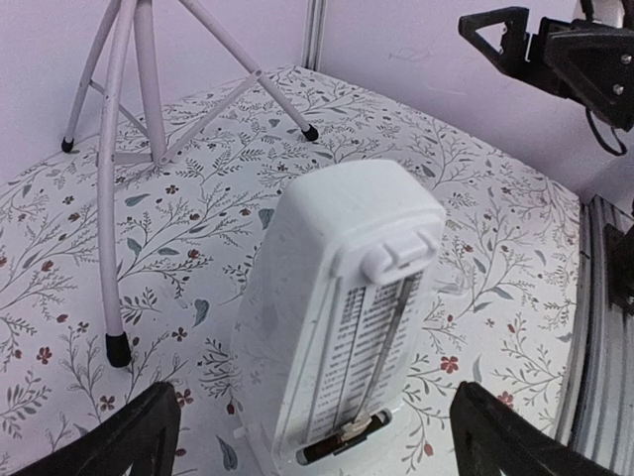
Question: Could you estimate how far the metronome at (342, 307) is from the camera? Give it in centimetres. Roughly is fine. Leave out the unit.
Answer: 8

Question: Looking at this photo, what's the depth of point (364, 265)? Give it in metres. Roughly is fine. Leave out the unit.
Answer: 0.08

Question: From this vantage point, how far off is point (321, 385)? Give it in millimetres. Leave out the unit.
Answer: 105

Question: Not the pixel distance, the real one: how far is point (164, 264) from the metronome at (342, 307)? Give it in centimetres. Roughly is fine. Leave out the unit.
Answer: 26

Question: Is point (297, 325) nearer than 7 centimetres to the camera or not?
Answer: no

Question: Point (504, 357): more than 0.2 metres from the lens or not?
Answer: yes

